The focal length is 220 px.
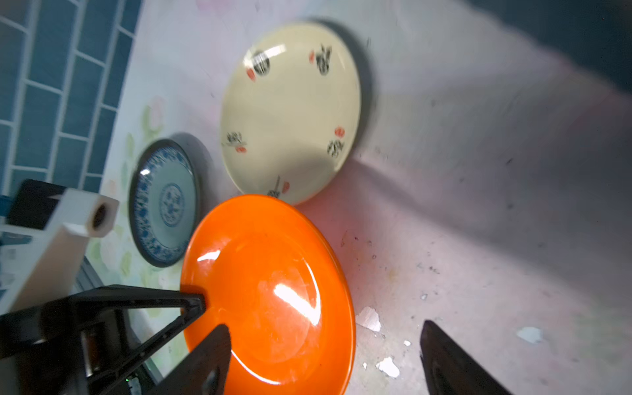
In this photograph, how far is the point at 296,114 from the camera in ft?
0.707

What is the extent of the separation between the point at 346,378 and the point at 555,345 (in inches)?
4.98

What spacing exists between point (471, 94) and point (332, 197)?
0.121 metres

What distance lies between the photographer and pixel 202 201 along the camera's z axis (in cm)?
27.6

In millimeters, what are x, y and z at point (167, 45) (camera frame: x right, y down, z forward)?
(-209, -199, 323)

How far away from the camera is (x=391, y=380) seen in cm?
16.7

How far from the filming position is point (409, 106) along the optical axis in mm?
171

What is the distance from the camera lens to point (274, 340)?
0.551 feet

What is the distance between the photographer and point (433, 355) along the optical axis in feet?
0.256

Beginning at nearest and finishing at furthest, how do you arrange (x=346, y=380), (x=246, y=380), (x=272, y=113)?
(x=346, y=380) → (x=246, y=380) → (x=272, y=113)

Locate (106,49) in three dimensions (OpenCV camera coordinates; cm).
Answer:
(-34.5, -22.7, 38.0)

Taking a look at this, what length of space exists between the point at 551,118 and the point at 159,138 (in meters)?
0.413

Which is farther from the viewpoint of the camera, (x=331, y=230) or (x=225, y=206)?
(x=331, y=230)

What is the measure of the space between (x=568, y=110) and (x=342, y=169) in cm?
14.3

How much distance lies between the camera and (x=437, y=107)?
162mm

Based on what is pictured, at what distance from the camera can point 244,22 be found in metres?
0.255

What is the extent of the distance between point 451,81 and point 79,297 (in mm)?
278

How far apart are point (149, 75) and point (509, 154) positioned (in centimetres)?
44.8

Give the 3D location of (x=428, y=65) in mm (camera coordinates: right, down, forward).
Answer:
(83, -91, 167)

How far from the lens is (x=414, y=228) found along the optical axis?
0.165m

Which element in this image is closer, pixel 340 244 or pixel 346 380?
pixel 346 380

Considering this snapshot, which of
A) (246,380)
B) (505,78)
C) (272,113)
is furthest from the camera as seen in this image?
(272,113)
